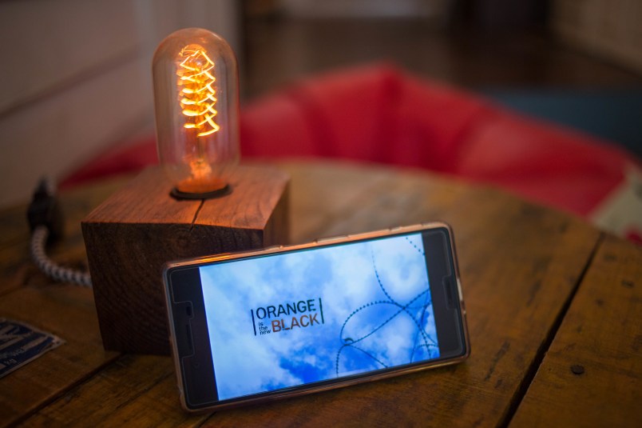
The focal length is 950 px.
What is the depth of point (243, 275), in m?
0.47
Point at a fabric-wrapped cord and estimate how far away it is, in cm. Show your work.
Location: (51, 264)
Edges: (31, 238), (89, 286)
Apparent span = sqrt((89 - 31)**2 + (286 - 238)**2) = 75 px
Physical span ~ 4.5 cm
Depth = focal length * physical span / apparent span = 950 * 4.5 / 75 = 57.0 cm
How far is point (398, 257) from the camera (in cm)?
49.2
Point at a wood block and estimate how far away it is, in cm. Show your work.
Location: (168, 238)
Edges: (94, 298), (279, 171)
Apparent span = sqrt((279 - 94)**2 + (298 - 171)**2) = 224 px
Physical span ~ 11.6 cm
Depth = focal length * physical span / apparent span = 950 * 11.6 / 224 = 49.2 cm
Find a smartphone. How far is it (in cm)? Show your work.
Location: (315, 314)
Edges: (171, 341), (461, 290)
Apparent span = sqrt((461 - 171)**2 + (341 - 290)**2) = 294 px
Physical span ~ 14.8 cm
Depth = focal length * physical span / apparent span = 950 * 14.8 / 294 = 47.8 cm
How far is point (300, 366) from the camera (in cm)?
47.1
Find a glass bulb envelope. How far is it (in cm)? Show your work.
Location: (196, 111)
Edges: (192, 28), (200, 198)
Apparent span = sqrt((200 - 192)**2 + (198 - 28)**2) = 170 px
Physical span ~ 9.3 cm
Depth = focal length * physical span / apparent span = 950 * 9.3 / 170 = 52.0 cm
